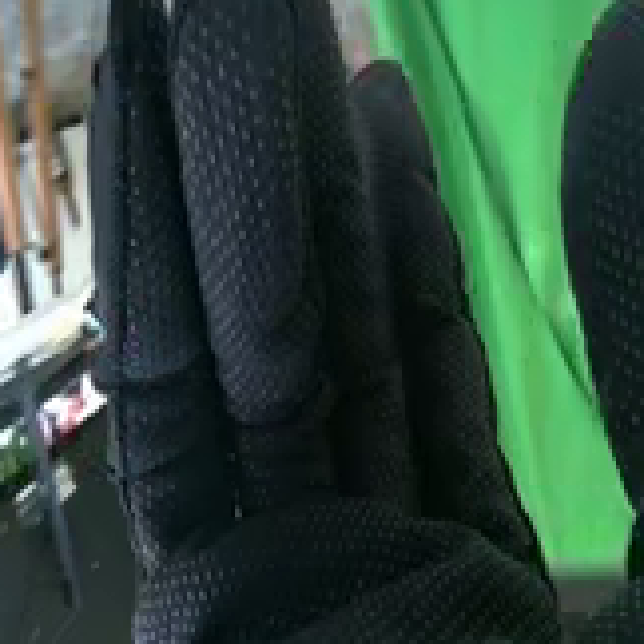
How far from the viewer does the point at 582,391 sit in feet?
3.870

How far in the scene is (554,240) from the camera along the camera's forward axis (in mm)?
1157

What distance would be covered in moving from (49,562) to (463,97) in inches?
43.54

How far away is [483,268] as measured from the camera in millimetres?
1284

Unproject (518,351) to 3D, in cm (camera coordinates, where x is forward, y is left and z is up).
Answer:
(126.5, -56.5, -4.8)

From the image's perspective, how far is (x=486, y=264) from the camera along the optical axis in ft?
4.184

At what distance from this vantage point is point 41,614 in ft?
2.289

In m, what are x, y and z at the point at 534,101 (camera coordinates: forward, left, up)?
(1.106, -0.542, 0.317)

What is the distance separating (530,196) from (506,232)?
8.5cm

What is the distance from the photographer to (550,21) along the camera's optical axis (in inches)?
40.86

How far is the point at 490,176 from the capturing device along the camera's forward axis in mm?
1217

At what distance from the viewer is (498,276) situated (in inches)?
49.60

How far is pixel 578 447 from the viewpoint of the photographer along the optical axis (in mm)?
1209

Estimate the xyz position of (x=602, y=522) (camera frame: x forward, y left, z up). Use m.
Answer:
(1.210, -0.774, -0.312)
